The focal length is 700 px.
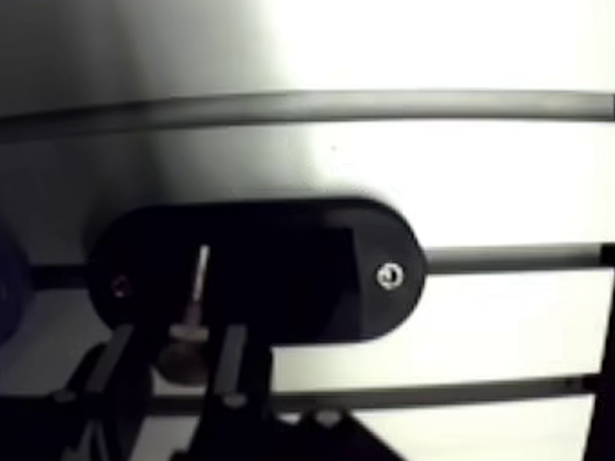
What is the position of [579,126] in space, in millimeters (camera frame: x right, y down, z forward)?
(84, -33, 204)

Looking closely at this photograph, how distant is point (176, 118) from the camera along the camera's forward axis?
20.7cm

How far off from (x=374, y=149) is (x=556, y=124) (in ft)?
0.19

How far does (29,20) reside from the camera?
0.625 ft

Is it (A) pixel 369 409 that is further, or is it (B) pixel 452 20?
(A) pixel 369 409

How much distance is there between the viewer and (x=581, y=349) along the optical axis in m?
0.23

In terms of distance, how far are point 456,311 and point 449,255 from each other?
0.061 feet

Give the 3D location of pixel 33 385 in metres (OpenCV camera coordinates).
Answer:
(-0.098, 0.054, 0.230)

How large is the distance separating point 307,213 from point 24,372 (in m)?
0.12

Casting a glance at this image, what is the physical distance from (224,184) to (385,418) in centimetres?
9.9

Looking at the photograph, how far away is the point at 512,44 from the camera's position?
0.20 m

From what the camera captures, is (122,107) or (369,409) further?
(369,409)

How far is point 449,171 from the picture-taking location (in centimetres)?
20.8

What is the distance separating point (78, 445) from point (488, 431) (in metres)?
0.17

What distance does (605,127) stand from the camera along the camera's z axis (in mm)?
203

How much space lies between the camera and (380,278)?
0.664ft

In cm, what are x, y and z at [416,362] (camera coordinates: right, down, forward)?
(3.7, 4.4, 22.9)

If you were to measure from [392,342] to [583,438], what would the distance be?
0.290ft

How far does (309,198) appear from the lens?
21.0cm

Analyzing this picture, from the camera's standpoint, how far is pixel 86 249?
214mm
